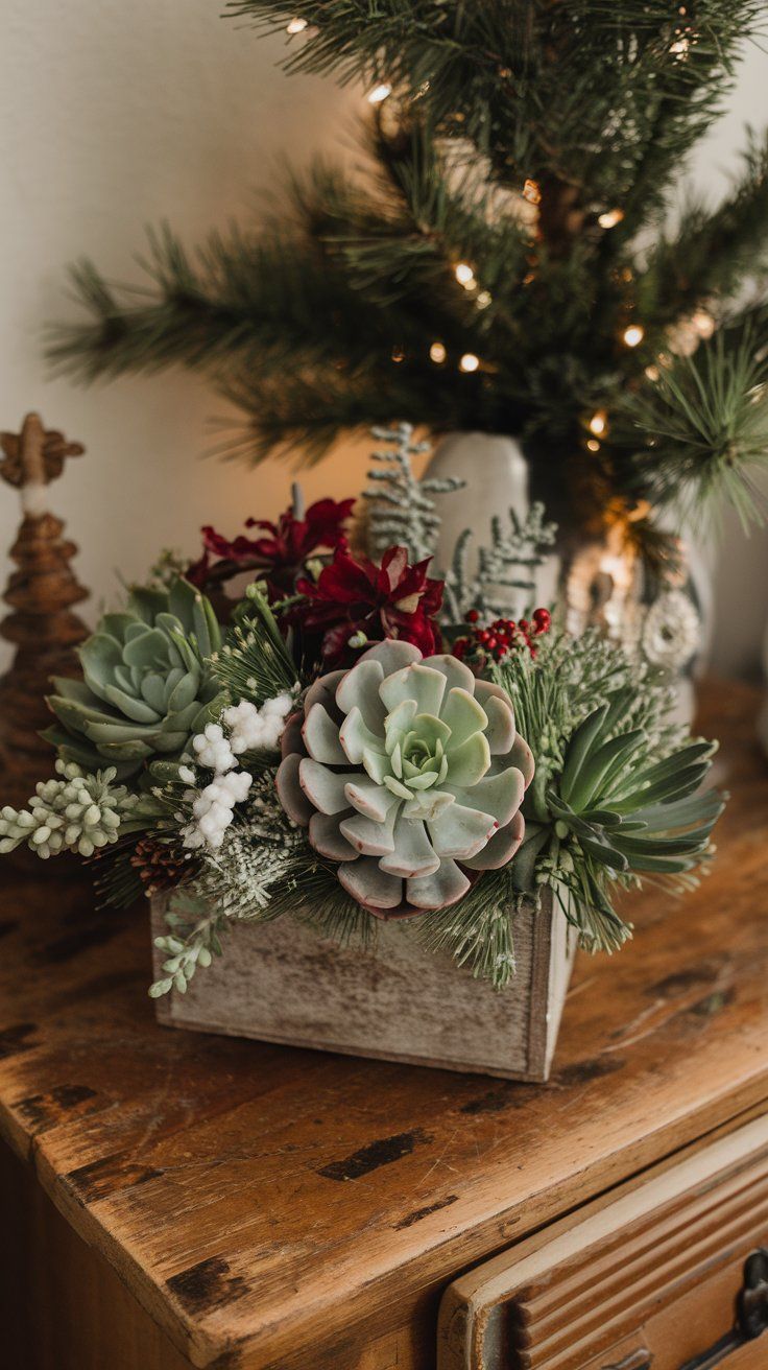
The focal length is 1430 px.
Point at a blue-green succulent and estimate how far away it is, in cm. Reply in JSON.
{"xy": [141, 683], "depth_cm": 71.8}
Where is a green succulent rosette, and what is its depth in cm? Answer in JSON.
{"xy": [405, 777], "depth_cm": 64.9}
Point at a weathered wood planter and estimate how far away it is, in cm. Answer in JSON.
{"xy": [382, 995], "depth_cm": 74.0}
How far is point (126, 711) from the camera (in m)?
0.708
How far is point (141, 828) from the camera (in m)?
0.697
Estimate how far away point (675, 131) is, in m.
0.861
